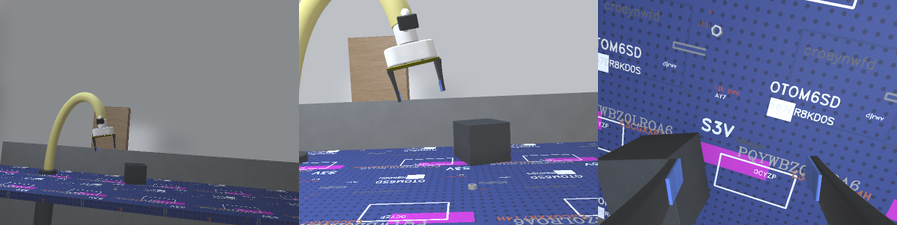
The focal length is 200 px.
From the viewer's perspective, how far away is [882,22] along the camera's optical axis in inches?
8.89

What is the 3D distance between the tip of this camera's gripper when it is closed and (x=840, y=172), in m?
0.21

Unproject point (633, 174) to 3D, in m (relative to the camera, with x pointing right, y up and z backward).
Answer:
(-0.133, -0.073, -0.230)

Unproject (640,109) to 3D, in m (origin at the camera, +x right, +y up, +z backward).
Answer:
(-0.169, 0.004, -0.311)

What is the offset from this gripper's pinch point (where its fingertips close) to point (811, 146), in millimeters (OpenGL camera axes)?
(92, -12, -149)

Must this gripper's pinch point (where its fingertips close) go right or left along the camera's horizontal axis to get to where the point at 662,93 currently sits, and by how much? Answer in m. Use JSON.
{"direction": "left", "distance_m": 0.126}

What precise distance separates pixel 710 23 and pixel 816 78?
15.7cm

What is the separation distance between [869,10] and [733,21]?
0.16 meters

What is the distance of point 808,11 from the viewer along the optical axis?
0.24 metres

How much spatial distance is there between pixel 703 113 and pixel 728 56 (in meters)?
0.09

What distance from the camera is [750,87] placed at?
0.889ft

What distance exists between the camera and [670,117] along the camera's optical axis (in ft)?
1.00

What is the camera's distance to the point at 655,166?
22.1 cm

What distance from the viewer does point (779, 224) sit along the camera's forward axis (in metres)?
0.31

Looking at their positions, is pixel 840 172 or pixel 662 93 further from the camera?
pixel 662 93

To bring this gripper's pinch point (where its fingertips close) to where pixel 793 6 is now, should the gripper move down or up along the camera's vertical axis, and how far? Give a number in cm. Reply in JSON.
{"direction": "up", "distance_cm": 16.4}

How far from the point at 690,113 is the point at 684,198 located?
11.7cm

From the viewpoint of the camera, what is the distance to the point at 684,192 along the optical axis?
24.8cm

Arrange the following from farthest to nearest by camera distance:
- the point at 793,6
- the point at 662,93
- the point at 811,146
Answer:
the point at 662,93 → the point at 811,146 → the point at 793,6

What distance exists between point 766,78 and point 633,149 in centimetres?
19.9

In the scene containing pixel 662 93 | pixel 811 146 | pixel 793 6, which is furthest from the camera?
pixel 662 93

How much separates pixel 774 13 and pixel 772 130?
152mm

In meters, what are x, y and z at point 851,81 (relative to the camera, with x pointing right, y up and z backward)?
(0.130, 0.039, -0.246)

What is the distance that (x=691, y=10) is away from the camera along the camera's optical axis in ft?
0.86

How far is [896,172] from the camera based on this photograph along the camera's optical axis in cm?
26.3

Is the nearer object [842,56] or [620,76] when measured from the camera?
[842,56]
